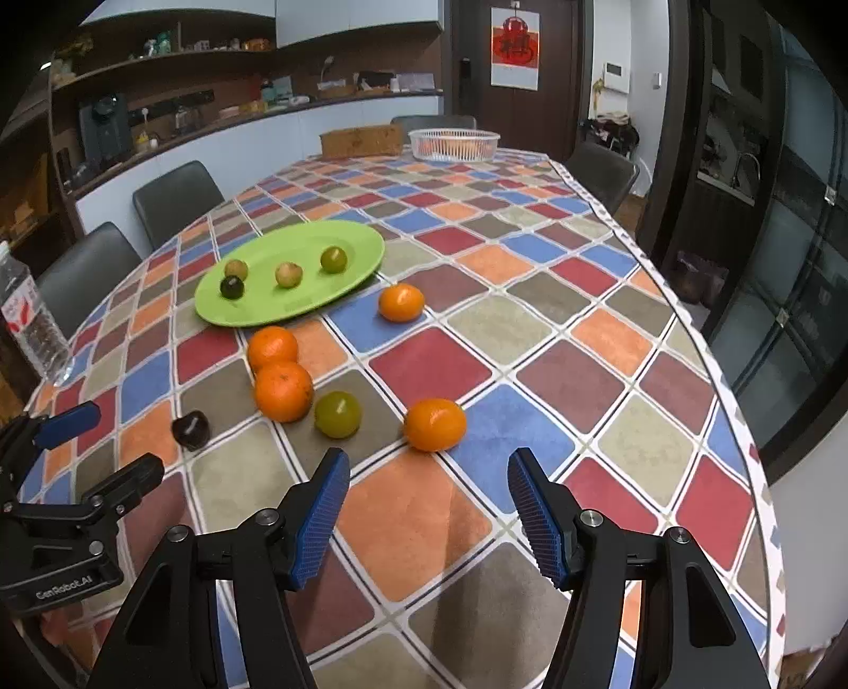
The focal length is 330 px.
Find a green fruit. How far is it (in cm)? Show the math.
Position in the image: (337, 410)
Endpoints: (337, 391), (337, 438)
Span in the image = 438 − 391 = 47 px
Actual span ≈ 2.8 cm
Depth = focal length × actual span ÷ span in the image = 330 × 2.8 ÷ 47 = 19.7 cm
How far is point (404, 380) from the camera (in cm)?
22.6
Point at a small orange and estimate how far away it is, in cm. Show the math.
Position in the image: (434, 424)
Endpoints: (404, 425), (466, 425)
Span in the image = 466 − 404 = 62 px
Actual span ≈ 3.4 cm
Depth = focal length × actual span ÷ span in the image = 330 × 3.4 ÷ 62 = 18.1 cm
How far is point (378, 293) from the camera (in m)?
0.300
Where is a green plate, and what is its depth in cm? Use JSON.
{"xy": [301, 245], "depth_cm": 37.2}
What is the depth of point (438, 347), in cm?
24.8
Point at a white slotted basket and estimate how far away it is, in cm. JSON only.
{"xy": [443, 144], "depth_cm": 71.7}
